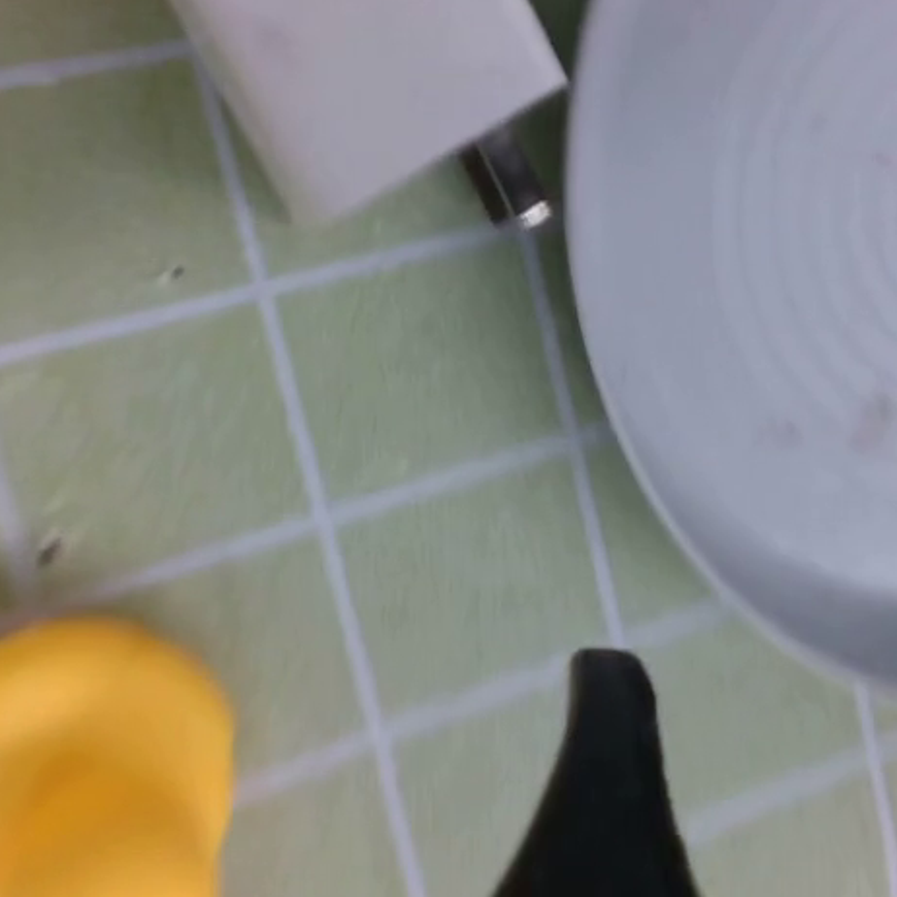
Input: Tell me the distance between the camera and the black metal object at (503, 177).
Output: Approximately 20.1 cm
